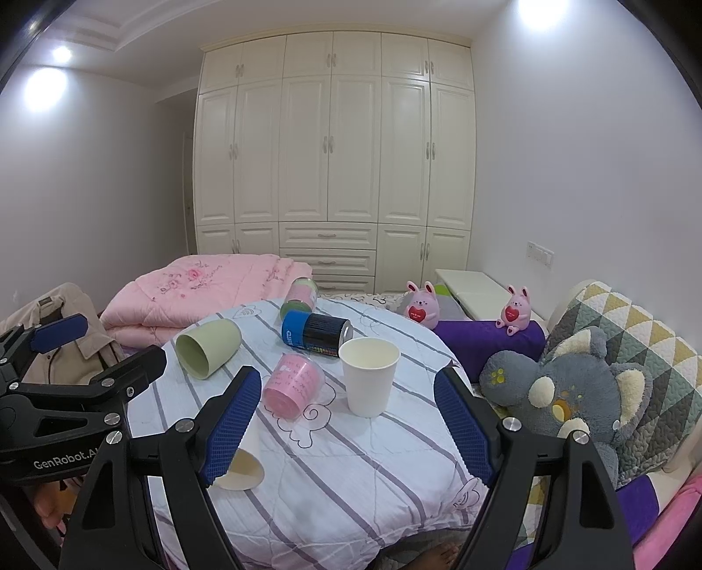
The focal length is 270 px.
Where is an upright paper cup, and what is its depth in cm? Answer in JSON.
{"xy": [369, 377], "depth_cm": 28.7}
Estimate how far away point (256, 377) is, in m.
0.109
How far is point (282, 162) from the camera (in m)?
1.883
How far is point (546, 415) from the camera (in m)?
0.514
